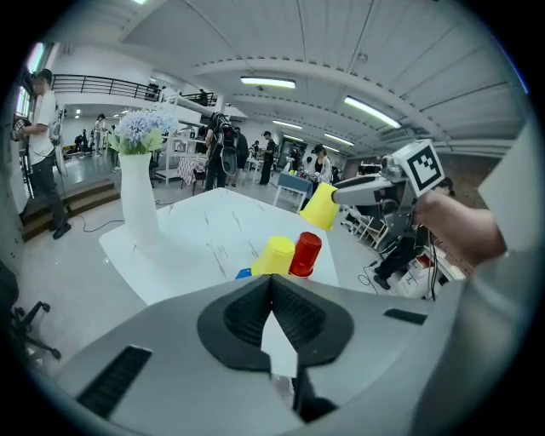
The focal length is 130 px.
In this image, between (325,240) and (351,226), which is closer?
(325,240)

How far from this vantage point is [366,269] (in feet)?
5.488

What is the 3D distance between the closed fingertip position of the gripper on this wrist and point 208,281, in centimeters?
23.5

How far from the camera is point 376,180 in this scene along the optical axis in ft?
0.597

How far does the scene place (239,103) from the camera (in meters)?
3.803

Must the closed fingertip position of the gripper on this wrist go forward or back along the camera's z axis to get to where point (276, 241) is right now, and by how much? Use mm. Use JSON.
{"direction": "forward", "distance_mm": 101}

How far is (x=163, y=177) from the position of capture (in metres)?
2.240

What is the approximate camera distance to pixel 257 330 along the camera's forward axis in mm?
82

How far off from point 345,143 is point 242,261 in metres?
6.219

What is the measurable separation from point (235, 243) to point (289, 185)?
2079 millimetres

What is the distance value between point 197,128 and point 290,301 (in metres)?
4.040

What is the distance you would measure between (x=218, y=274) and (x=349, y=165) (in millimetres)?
6197

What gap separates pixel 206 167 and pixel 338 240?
9.100 feet

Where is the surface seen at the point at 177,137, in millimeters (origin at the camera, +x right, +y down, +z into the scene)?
(-2035, -1681, 2178)

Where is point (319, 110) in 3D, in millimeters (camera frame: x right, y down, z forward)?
(1480, -3180, 3132)

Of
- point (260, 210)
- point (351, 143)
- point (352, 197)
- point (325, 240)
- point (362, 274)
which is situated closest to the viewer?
point (352, 197)

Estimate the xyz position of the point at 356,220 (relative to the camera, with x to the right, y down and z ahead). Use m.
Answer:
(2.226, 0.146, 2.994)

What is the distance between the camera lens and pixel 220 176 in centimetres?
221.5

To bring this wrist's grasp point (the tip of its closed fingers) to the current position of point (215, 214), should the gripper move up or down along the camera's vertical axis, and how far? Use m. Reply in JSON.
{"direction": "up", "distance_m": 0.055}

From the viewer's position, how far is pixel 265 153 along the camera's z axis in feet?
12.918

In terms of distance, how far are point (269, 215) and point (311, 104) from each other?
163.39 inches

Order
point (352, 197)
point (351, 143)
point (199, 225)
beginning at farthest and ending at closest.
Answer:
point (351, 143), point (199, 225), point (352, 197)

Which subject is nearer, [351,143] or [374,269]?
[374,269]

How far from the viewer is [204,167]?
205.2 centimetres

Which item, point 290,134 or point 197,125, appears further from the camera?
point 290,134

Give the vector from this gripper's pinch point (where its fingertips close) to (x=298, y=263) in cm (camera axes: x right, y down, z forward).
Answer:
(4.8, 4.8, 14.2)

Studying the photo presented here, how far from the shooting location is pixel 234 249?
379 mm
